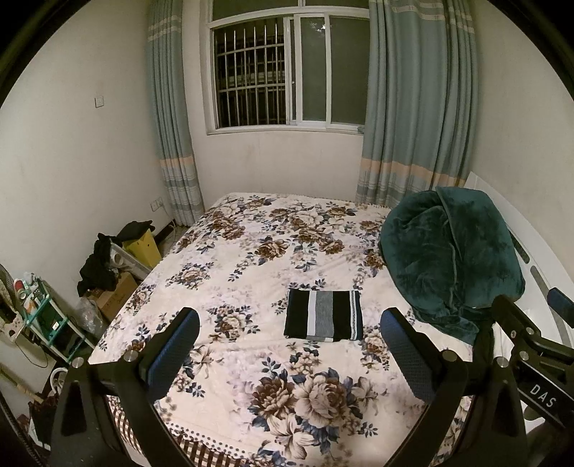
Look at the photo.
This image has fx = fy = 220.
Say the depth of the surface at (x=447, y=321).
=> about 70.9 centimetres
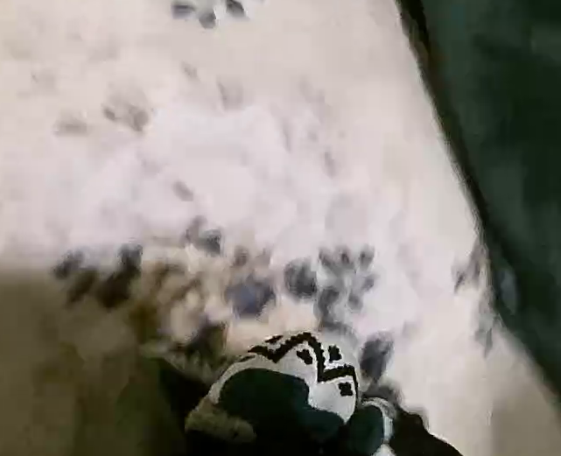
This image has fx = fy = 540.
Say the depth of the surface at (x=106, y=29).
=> about 23.9 centimetres
